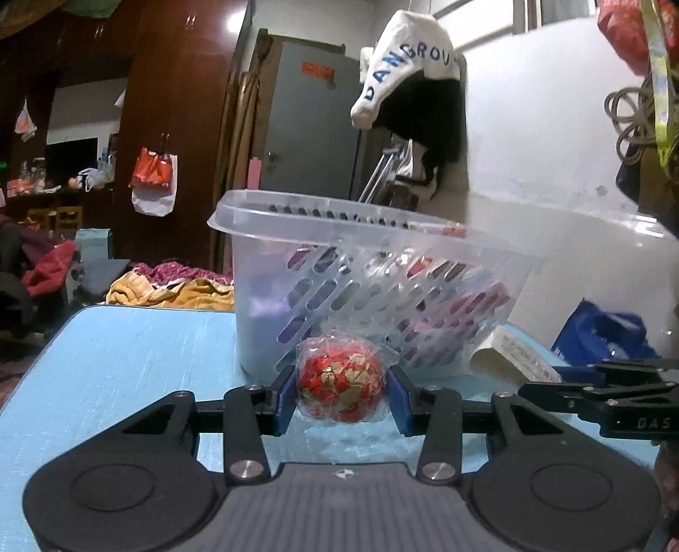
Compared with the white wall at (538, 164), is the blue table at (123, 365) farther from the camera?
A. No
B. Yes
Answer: A. No
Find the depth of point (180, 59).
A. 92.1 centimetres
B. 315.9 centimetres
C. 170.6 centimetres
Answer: C. 170.6 centimetres
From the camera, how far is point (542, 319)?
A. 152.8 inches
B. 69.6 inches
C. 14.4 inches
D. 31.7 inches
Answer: D. 31.7 inches
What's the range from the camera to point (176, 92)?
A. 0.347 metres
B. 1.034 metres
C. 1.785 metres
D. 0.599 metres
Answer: C. 1.785 metres
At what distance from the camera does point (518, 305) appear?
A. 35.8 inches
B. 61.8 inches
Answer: A. 35.8 inches
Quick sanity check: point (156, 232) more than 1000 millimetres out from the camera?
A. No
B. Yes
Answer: B. Yes
